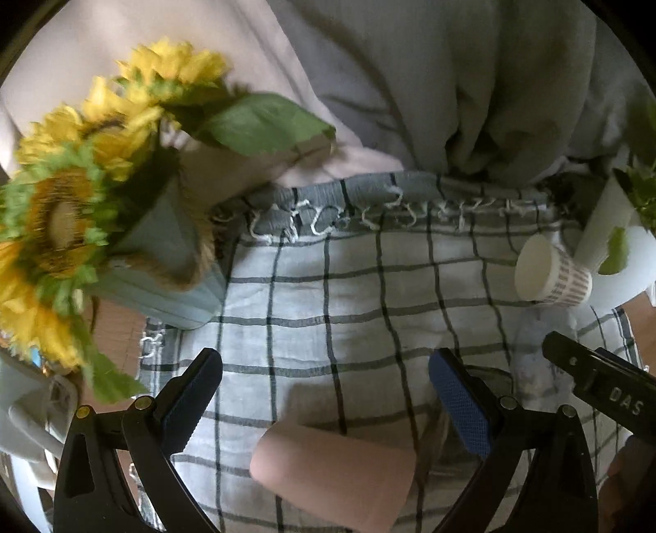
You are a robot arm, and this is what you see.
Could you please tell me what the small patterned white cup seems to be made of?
It seems to be made of paper.
In the actual world, the blue vase at pixel (164, 283) is how far from the checked cloth at pixel (312, 295), in cm? Just the number.
14.5
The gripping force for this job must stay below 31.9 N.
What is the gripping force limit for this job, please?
31.9 N
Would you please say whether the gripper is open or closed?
It is open.
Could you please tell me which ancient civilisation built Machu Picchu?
Machu Picchu was built by the Inca.
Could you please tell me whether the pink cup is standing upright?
No, it isn't.
